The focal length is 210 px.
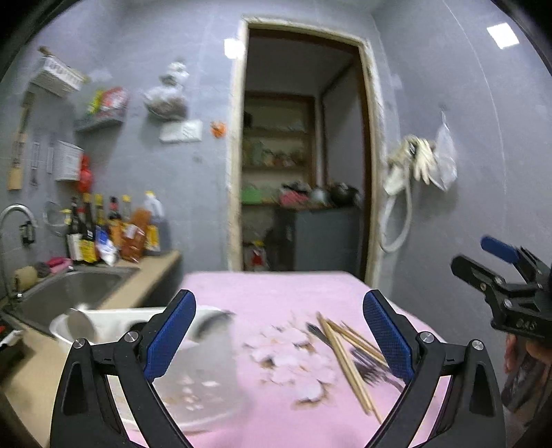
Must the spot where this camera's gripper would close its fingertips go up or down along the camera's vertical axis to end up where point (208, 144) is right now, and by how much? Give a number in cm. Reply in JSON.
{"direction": "up", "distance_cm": 39.1}

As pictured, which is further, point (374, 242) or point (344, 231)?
point (344, 231)

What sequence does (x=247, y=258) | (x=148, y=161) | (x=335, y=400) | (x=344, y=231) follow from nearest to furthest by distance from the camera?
(x=335, y=400)
(x=148, y=161)
(x=344, y=231)
(x=247, y=258)

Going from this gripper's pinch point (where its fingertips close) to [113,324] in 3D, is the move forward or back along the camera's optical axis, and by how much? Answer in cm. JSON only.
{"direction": "forward", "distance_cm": 2.4}

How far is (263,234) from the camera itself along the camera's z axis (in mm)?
2179

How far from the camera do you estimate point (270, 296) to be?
45.8 cm

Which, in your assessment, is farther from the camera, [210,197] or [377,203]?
[377,203]

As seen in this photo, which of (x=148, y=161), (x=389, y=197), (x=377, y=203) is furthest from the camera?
(x=377, y=203)

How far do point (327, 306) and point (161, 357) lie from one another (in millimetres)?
402

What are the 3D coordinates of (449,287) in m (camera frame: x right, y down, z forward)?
(0.707, 0.224, 0.633)

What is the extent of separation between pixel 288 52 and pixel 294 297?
1974 millimetres

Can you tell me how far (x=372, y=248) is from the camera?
1031 millimetres

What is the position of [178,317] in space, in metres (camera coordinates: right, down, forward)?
(-0.044, 0.038, 0.082)

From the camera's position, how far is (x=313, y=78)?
178.3 centimetres

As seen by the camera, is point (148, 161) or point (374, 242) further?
point (374, 242)

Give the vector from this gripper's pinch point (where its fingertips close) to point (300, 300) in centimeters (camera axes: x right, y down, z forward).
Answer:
(5.1, 11.3, 31.5)

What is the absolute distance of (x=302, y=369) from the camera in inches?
9.53

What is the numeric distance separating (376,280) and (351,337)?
841 millimetres

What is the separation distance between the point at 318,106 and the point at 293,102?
0.905 feet

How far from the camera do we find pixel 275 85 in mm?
1843

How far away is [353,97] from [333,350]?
5.432 feet

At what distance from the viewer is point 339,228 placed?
4.435ft

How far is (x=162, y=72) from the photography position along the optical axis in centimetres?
65.4

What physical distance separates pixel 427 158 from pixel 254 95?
73.15 inches

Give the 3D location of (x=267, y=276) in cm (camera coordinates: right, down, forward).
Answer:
(-2.7, 11.8, 55.9)

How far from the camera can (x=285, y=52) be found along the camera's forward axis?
1.368 metres

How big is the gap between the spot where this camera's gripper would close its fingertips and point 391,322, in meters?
0.074
